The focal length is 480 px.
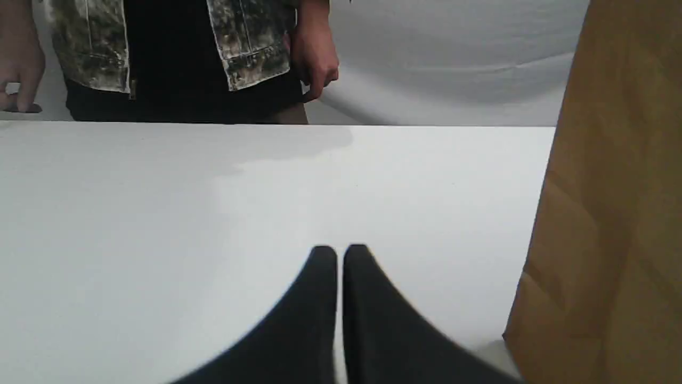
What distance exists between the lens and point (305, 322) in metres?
0.079

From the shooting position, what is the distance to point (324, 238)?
42.8 centimetres

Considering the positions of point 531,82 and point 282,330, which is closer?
point 282,330

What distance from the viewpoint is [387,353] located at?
0.226 ft

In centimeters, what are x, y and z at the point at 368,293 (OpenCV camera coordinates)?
(0.6, 2.4, 9.1)

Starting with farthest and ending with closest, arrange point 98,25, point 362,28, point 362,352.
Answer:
point 362,28
point 98,25
point 362,352

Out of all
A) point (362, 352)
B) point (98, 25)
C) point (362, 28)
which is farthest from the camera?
point (362, 28)

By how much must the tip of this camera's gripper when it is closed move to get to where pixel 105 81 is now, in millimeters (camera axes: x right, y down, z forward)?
(-283, -130, 471)

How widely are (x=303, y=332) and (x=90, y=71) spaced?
0.610 m

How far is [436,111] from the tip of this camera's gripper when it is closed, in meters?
1.137

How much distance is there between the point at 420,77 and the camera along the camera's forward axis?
1.164 metres

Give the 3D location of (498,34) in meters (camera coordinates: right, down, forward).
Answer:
(0.377, -0.299, 1.118)

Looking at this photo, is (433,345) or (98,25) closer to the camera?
(433,345)

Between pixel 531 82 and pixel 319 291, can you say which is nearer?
pixel 319 291

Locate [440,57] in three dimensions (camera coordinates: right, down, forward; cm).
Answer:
(24.9, -25.3, 114.0)

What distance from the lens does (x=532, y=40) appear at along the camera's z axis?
3.697 ft

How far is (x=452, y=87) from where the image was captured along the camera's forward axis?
46.69 inches

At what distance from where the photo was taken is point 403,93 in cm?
118.4

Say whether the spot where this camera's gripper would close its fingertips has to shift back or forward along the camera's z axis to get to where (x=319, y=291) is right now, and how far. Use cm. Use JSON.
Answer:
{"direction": "back", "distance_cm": 3.0}

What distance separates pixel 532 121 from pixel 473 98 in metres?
0.180

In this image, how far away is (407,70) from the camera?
1.151 metres

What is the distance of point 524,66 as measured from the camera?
116.3 centimetres

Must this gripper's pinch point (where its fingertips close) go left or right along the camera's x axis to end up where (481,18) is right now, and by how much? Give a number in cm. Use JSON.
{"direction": "right", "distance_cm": 33.0}

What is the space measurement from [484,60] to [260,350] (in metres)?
1.174

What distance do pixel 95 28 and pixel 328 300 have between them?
584 mm

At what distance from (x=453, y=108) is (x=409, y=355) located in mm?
1196

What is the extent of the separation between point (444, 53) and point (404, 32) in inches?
4.47
